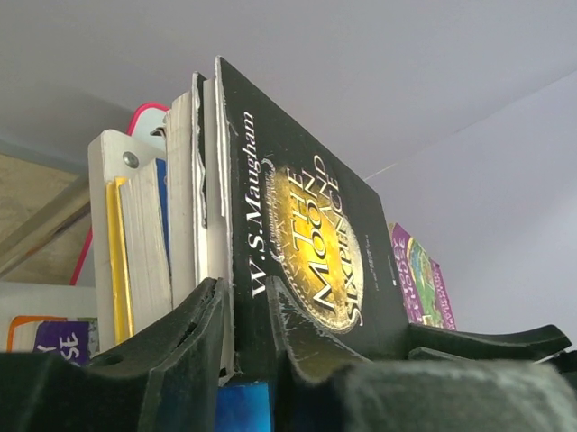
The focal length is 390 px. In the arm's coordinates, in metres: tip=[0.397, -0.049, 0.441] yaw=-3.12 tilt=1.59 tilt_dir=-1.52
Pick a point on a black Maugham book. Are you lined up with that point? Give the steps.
Black Maugham book: at (310, 233)
Where the gripper would land if lowered straight down: (244, 285)
Offset right in the picture ≈ 0.043 m
Offset up in the picture ≈ 0.053 m
Picture right, in the arm's axes = (cos(yaw), sin(yaw)) = (cos(-3.12), sin(-3.12)) = (-1.000, -0.022)
Picture up, in the arm's axes = (-sin(yaw), cos(yaw)) = (0.022, -1.000)
Move = offset right × picture right + offset up × picture up = 0.043 × (-1.000, -0.022) + 0.053 × (0.022, -1.000) = (-0.042, -0.054) m
New position = tip + move = (0.397, -0.049) + (-0.042, -0.054) = (0.355, -0.103) m
Length of the move = √((-0.042)² + (-0.054)²) = 0.068 m
Lined up (within 0.02 m)? 0.068 ≥ 0.02, so no
